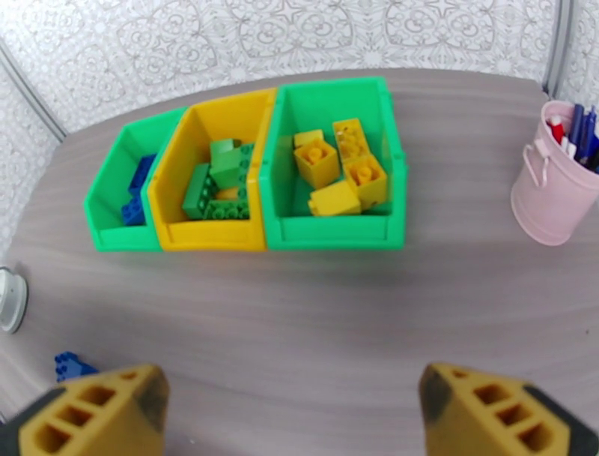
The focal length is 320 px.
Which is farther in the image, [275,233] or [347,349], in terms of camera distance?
[275,233]

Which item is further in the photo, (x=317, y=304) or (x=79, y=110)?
(x=79, y=110)

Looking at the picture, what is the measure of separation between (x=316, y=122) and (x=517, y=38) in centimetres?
39.5

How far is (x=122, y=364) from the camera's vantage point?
0.934 ft

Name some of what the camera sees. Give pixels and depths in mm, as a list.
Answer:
- bins [337, 231]: 262 mm

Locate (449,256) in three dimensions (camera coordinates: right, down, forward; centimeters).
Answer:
(14.3, 2.4, 26.6)

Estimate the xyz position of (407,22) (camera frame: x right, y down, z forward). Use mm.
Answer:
(174, -322, 378)

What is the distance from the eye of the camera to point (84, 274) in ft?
1.201

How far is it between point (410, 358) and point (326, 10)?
18.67 inches

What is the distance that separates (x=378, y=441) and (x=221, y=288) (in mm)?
209

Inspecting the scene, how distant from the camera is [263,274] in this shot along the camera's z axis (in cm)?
30.4

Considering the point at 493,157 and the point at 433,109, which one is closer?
the point at 493,157

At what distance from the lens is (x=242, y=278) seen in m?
0.307

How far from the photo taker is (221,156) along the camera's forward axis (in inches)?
13.91

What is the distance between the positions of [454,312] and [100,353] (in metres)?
0.386

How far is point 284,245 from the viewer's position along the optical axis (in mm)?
272

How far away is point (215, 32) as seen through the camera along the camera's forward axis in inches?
17.41

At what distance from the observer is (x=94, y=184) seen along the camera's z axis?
1.094 ft
